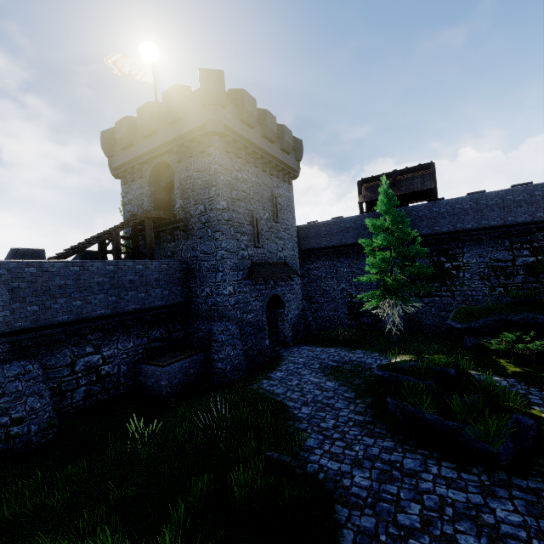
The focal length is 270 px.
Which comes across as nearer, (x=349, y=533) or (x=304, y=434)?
(x=349, y=533)

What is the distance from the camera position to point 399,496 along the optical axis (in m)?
6.09

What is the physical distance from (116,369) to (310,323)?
15085 millimetres

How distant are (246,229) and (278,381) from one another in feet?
30.4

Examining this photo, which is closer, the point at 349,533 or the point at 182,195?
the point at 349,533

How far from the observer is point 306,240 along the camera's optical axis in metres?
27.6

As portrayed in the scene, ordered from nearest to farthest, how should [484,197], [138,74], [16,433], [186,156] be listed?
[16,433]
[186,156]
[138,74]
[484,197]

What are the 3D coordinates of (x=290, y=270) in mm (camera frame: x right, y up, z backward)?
(1426, 99, -21219)

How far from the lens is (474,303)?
68.9 feet

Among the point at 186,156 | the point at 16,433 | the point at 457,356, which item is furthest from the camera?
the point at 186,156

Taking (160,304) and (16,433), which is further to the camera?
(160,304)

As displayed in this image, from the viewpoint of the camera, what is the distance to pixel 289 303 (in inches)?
854

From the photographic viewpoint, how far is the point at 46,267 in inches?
431

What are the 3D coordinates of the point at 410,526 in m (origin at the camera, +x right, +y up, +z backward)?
(2.75, -5.04, -5.39)

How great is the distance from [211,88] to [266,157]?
580 cm

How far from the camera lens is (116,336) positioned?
13602mm

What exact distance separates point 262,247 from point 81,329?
11.2 metres

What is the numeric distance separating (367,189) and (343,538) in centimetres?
2525

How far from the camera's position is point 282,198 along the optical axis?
2197cm

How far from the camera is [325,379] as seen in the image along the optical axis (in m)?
13.6

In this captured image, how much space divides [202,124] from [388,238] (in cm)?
1247

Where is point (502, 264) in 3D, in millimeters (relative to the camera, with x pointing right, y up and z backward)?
(17022, 533, -20062)

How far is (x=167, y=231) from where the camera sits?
17.5 metres
